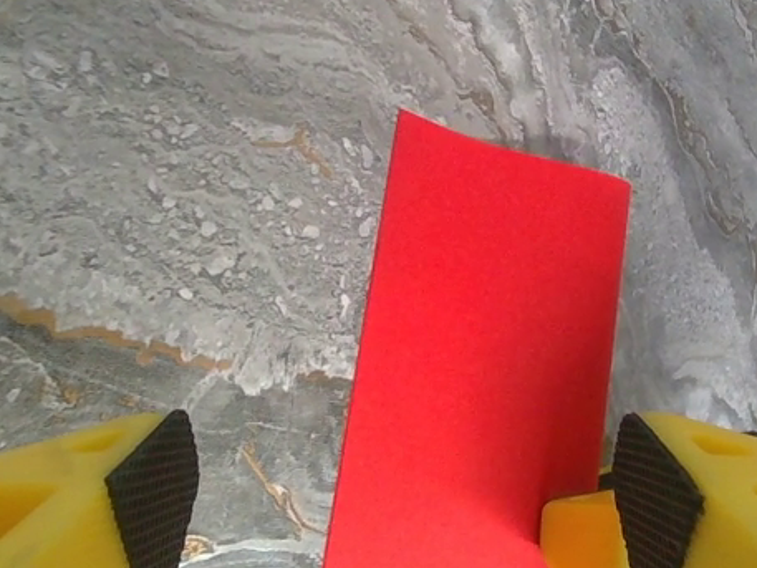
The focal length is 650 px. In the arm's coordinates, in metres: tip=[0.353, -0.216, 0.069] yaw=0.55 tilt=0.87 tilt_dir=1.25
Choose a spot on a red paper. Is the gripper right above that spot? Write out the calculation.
Red paper: at (477, 414)
Where the gripper would land: (228, 389)
Gap right in the image ~ 0.074 m
Gap up in the image ~ -0.017 m
Image right, in the arm's axes = (cos(yaw), sin(yaw)) = (cos(0.55), sin(0.55)) = (0.853, 0.523)
Image up, in the arm's axes = (-sin(yaw), cos(yaw)) = (-0.523, 0.853)
Move = gap right * image right + gap up * image up = 0.074 * (0.853, 0.523) + (-0.017) * (-0.523, 0.853) = (0.072, 0.024) m
New position = tip + move = (0.353, -0.216) + (0.072, 0.024) = (0.425, -0.192) m
Distance to move = sqrt(0.072**2 + 0.024**2) = 0.076 m
Lined up (within 0.02 m)? 0.076 >= 0.02, so no
